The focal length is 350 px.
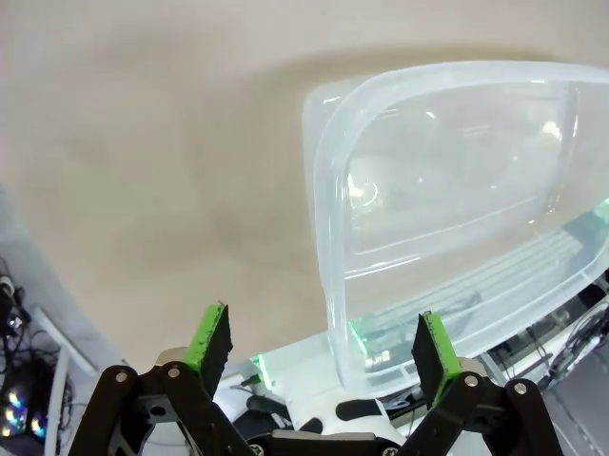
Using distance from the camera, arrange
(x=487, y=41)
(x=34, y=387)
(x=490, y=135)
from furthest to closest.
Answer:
(x=34, y=387) > (x=490, y=135) > (x=487, y=41)

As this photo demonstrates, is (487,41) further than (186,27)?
Yes

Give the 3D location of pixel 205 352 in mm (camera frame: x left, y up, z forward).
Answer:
(33, -40, 108)

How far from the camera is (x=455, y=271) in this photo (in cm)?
33.7

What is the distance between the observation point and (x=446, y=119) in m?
0.237

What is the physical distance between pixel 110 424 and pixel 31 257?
1.403m

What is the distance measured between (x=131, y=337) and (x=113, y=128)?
7.12 inches

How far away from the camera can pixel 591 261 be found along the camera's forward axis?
273 millimetres

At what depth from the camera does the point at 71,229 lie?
0.659ft

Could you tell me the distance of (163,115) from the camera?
0.184 meters

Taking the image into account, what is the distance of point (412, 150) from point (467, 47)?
92 millimetres

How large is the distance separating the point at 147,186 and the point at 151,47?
0.286ft

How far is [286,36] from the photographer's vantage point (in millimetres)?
179

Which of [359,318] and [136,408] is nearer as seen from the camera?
[136,408]

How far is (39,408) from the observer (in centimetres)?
112.4

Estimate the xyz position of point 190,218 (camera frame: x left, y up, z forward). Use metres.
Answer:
(0.077, 0.010, 0.224)

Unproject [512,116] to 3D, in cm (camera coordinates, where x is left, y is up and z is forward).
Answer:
(-18.1, 10.2, 25.1)

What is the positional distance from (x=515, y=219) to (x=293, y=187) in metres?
0.254

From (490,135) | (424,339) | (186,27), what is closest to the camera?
(424,339)

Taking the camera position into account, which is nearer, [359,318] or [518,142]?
[518,142]

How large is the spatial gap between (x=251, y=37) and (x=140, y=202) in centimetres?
12.5

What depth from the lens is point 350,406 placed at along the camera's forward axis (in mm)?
355

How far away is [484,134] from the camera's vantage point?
0.254 meters
